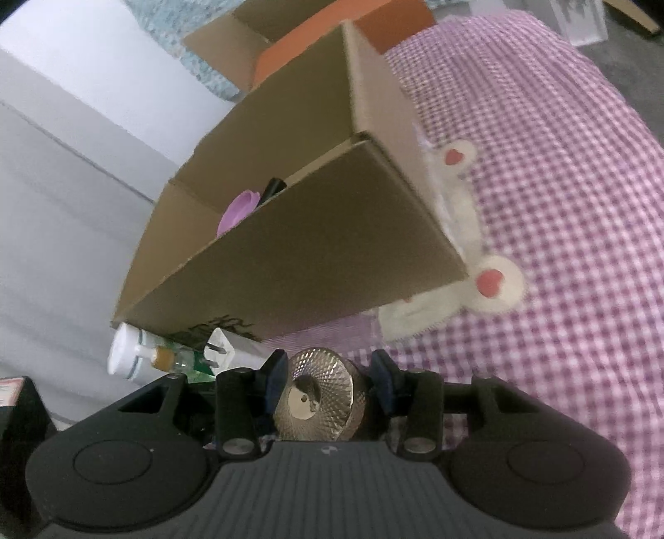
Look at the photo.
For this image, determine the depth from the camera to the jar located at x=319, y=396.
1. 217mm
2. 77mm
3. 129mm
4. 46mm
3
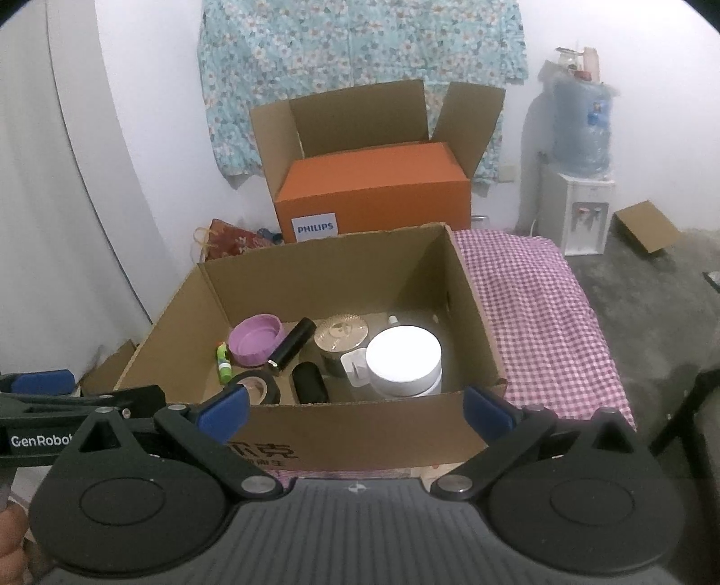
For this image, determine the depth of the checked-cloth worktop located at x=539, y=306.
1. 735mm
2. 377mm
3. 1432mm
2
